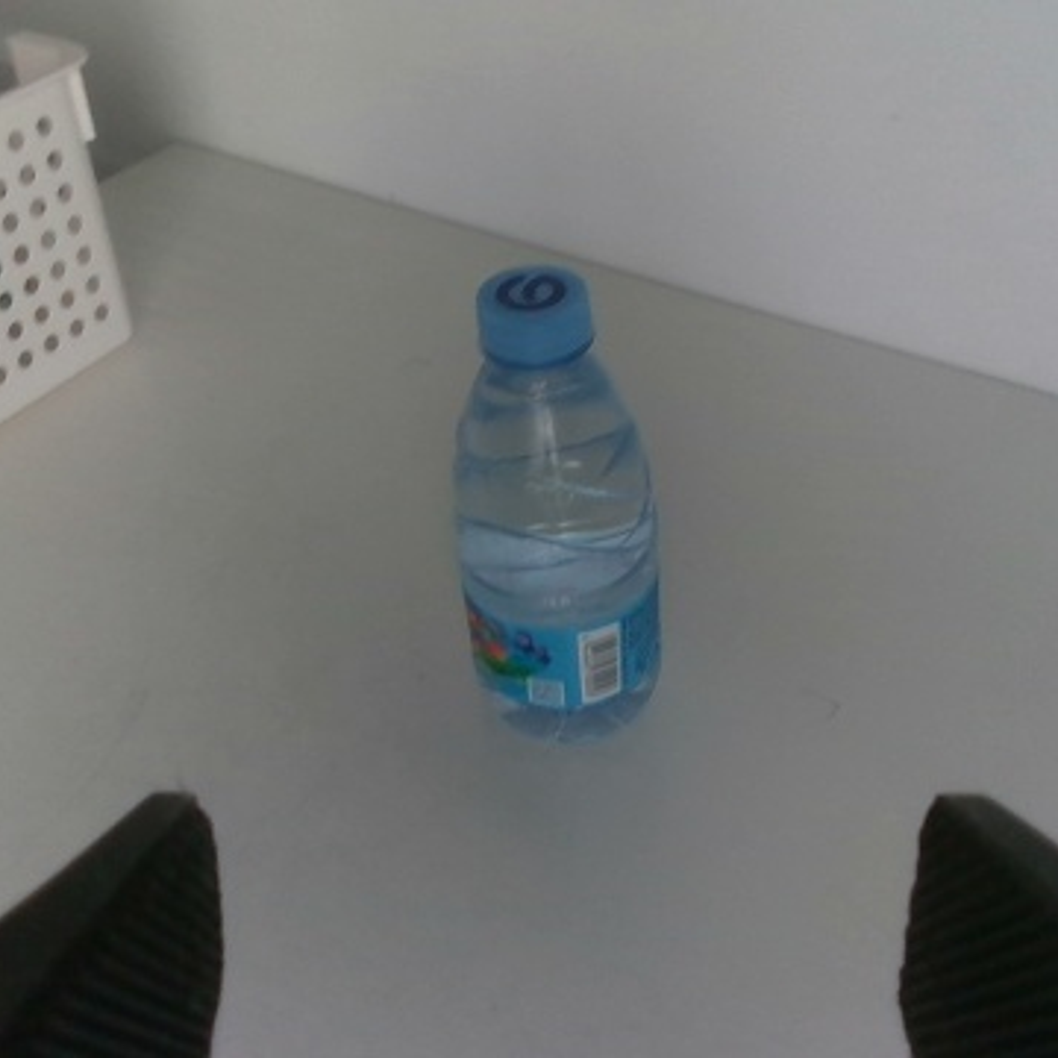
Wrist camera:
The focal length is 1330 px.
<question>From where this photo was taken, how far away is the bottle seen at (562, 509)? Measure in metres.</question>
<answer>0.378 metres.</answer>
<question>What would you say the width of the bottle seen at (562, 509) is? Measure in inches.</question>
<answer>2.4 inches.</answer>
